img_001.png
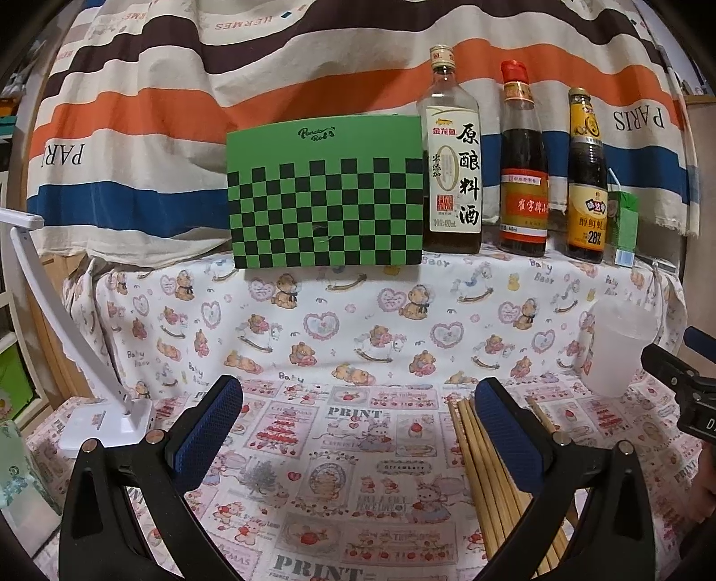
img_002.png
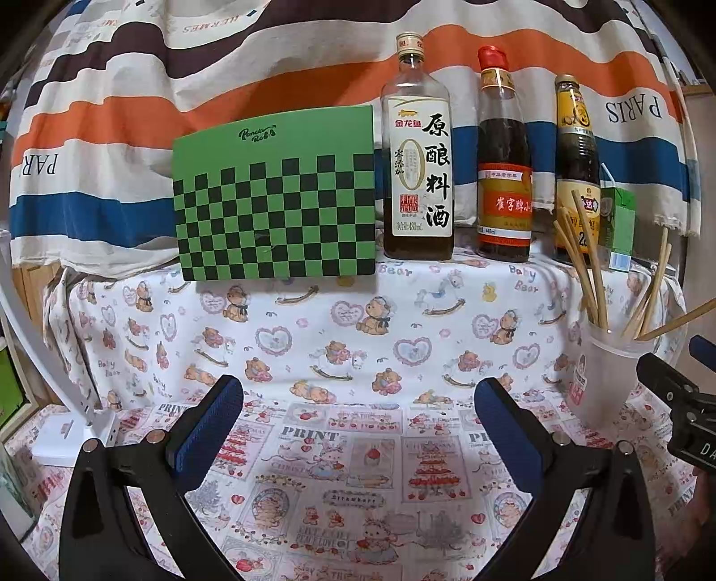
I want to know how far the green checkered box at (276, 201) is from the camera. Approx. 19.4cm
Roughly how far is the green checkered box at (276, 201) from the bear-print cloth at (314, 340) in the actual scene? Approx. 13.1cm
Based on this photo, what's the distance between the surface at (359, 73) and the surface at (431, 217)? Approx. 22.7cm
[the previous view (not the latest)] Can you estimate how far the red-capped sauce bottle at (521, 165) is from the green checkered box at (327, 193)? Approx. 22.6cm
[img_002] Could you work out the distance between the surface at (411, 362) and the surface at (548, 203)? Approx. 25.2cm
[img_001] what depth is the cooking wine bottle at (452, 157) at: Approx. 24.8cm
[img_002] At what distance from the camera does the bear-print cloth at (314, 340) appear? Approx. 25.6cm
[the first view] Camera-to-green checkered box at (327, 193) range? Approx. 21.9cm
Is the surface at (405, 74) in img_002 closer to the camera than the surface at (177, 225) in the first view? Yes
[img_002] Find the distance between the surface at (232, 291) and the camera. Approx. 24.3cm
